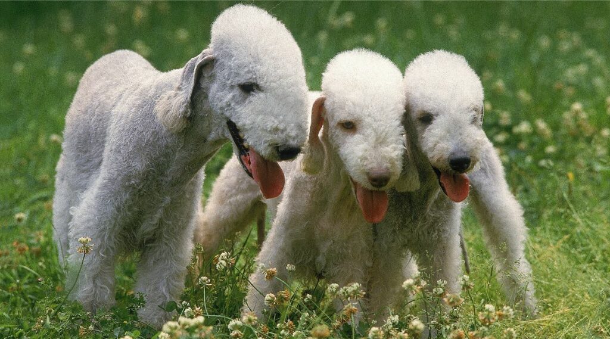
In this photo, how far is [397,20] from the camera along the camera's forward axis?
9812mm

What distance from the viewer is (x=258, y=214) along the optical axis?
4867 mm

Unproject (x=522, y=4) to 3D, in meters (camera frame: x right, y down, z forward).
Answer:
(2.95, -2.23, 10.55)

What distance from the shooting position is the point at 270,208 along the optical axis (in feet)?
14.5

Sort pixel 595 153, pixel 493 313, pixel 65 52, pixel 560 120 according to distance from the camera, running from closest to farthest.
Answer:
pixel 493 313 < pixel 595 153 < pixel 560 120 < pixel 65 52

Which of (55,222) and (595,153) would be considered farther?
(595,153)

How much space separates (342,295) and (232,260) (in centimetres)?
70

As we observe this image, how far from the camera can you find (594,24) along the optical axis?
409 inches

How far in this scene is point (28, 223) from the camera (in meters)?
5.41

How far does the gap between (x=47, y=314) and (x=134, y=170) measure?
0.76 metres

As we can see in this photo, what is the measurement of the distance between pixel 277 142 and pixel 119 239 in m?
1.12

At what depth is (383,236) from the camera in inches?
153

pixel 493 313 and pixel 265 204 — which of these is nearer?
pixel 493 313

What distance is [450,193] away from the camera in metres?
3.50

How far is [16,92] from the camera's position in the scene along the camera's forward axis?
7.88 metres

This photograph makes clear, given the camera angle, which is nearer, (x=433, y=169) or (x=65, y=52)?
(x=433, y=169)

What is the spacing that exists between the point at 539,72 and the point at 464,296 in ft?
14.1

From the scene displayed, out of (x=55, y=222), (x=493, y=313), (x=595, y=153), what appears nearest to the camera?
(x=493, y=313)

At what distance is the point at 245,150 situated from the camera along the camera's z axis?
11.0 ft

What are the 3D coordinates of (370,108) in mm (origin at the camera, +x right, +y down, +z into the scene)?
(287, -268, 3438)

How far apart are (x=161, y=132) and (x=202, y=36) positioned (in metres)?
5.76

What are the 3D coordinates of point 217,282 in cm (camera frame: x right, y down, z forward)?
(-46, 59, 412)

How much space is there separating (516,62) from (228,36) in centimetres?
515
